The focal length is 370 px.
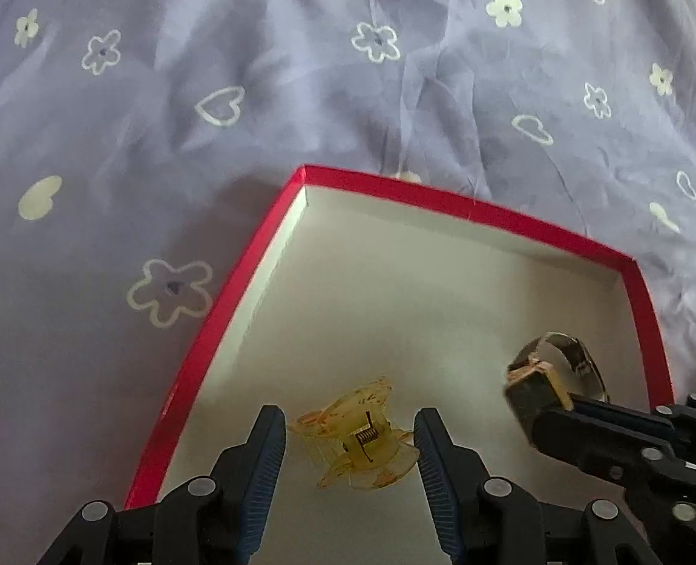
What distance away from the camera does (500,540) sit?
0.06 metres

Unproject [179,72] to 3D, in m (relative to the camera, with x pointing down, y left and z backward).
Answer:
(-0.170, 0.131, -0.240)

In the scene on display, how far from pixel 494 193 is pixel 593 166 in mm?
115

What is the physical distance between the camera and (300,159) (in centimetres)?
22.9

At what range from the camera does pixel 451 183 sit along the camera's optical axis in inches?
9.17

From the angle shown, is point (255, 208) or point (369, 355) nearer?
point (369, 355)

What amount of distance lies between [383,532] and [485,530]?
6.3cm

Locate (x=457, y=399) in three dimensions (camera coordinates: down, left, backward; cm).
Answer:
(4.9, -4.6, -14.7)

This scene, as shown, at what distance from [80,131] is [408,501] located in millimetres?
319

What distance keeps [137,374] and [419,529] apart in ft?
0.42

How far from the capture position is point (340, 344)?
160 mm

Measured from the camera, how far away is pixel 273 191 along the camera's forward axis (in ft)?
0.69

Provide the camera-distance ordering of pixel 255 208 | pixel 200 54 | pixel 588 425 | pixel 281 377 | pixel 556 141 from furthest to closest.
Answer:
pixel 556 141
pixel 200 54
pixel 255 208
pixel 281 377
pixel 588 425

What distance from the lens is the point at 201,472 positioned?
11.5cm

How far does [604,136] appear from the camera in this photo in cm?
29.1

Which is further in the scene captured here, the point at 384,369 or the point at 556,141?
the point at 556,141

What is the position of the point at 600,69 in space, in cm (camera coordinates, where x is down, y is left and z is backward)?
(-24.9, -27.8, -29.6)

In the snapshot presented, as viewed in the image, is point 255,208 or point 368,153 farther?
point 368,153

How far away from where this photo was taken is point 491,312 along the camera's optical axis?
6.97 inches

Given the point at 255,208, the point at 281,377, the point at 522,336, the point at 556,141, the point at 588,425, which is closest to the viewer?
the point at 588,425

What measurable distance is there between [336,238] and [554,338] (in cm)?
12.2

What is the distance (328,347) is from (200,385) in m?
0.06

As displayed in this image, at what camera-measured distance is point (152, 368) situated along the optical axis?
0.450 feet
